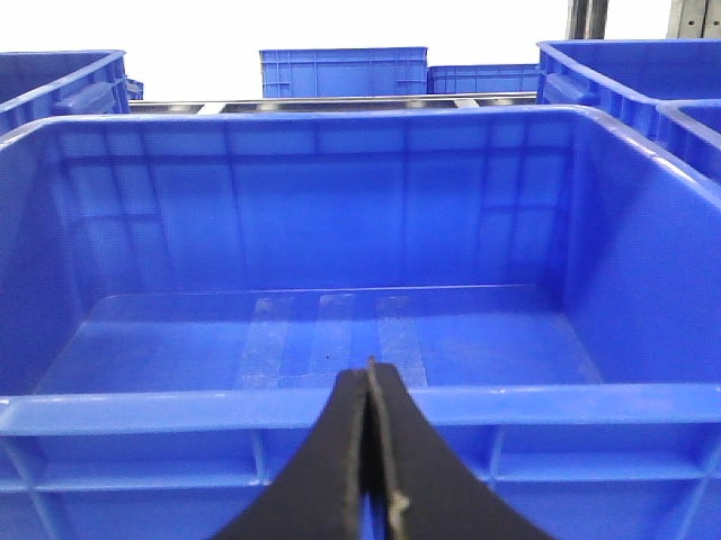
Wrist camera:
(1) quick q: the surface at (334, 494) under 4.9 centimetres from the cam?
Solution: nope
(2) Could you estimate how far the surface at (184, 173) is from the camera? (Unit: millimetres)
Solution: About 442 millimetres from the camera.
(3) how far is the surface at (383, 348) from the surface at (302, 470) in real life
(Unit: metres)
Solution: Roughly 0.358 metres.
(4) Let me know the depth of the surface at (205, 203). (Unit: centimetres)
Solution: Somewhere near 45.4 centimetres.
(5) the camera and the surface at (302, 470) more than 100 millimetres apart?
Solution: nope
